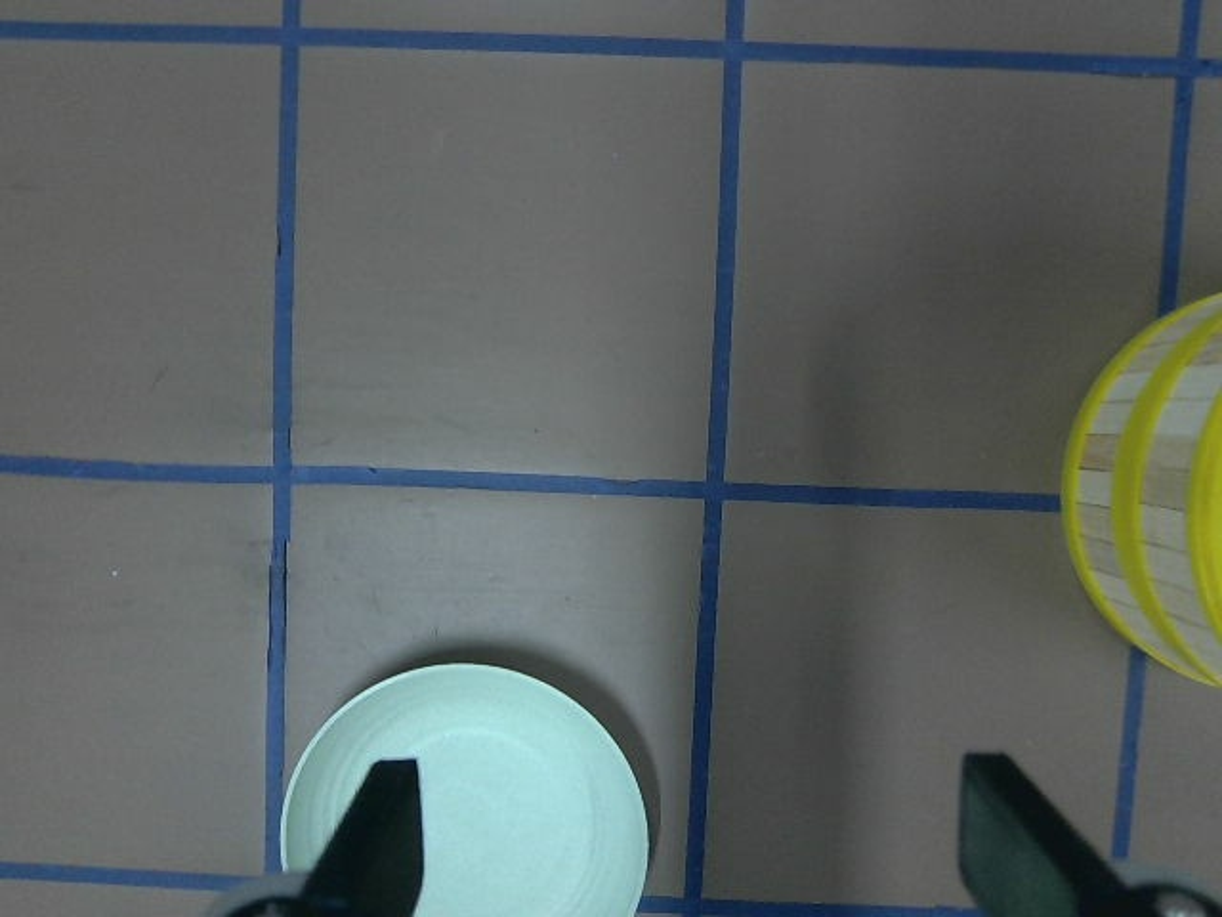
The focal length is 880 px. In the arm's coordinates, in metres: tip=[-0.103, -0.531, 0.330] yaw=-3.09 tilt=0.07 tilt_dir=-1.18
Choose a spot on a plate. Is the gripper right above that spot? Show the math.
Plate: pixel (531, 807)
Going straight down, the gripper lands at: (652, 539)
Gap right in the image: about -0.069 m
Gap up in the image: about -0.152 m
Image right, in the arm's axes = (cos(yaw), sin(yaw)) = (cos(-3.09), sin(-3.09)) = (-0.999, -0.052)
Image up, in the arm's axes = (-sin(yaw), cos(yaw)) = (0.052, -0.999)
Move = gap right * image right + gap up * image up = -0.069 * (-0.999, -0.052) + (-0.152) * (0.052, -0.999) = (0.061, 0.155) m
New position = tip + move = (-0.103, -0.531) + (0.061, 0.155) = (-0.042, -0.376) m
Length of the move = sqrt(0.061^2 + 0.155^2) = 0.167 m
Lined up (within 0.02 m)? 0.167 >= 0.02, so no
